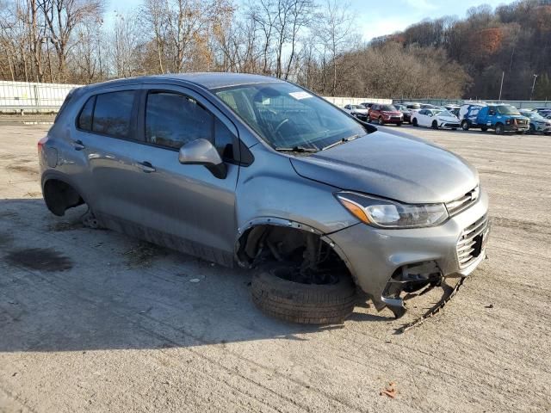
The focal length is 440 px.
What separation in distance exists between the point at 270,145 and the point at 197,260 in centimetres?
164

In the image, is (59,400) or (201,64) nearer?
(59,400)

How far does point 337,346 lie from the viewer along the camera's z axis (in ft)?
9.74

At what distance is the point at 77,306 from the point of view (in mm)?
3514

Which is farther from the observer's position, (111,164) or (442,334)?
(111,164)

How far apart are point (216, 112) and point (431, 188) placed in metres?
1.73

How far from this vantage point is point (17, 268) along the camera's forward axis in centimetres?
422

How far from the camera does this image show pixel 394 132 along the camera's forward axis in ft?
14.9

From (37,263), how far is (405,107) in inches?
1436

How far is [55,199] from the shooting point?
5176mm

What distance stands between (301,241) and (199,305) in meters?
0.98

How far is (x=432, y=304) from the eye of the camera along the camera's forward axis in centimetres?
348

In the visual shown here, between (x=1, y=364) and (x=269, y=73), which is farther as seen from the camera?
(x=269, y=73)

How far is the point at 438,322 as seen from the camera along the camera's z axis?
3.23 metres

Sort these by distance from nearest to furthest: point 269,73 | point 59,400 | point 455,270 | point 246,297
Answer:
point 59,400 < point 455,270 < point 246,297 < point 269,73

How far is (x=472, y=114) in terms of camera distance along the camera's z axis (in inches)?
1109

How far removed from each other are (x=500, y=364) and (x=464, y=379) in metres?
0.31

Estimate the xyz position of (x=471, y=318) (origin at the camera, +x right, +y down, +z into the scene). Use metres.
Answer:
(1.45, 0.83, 3.27)

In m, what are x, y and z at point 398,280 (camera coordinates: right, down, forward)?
(0.79, 0.48, 2.85)

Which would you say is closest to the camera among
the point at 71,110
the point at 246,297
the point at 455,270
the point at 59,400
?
the point at 59,400

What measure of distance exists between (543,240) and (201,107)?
162 inches

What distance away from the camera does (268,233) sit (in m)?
3.39

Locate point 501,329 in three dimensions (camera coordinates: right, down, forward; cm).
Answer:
(160, 87, 313)
